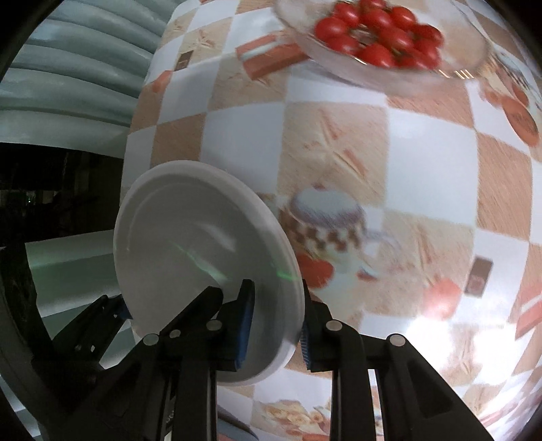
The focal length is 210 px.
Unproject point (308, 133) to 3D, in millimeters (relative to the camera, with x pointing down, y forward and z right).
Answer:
(-70, 135, 26)

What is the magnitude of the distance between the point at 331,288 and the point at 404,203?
7.8 cm

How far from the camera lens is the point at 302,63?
0.422ft

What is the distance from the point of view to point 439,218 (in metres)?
0.108

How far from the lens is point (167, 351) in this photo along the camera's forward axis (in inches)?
2.41

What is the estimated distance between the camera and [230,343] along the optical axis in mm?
68

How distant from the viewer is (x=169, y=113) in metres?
0.183

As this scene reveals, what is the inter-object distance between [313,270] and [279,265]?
0.060 meters

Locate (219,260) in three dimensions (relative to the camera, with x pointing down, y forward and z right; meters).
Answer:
(0.021, 0.144, -0.037)

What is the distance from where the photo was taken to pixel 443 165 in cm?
10.1

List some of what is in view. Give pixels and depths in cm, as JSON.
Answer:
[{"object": "plate", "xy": [203, 267], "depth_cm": 14.8}]

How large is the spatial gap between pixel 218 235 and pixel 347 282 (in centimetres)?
9.5

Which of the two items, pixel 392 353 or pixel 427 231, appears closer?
pixel 392 353

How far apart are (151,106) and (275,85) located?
170mm

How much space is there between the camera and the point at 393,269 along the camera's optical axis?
12.3 centimetres

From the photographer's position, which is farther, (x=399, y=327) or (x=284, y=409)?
(x=284, y=409)

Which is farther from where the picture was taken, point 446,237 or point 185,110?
point 185,110

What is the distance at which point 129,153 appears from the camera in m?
0.214
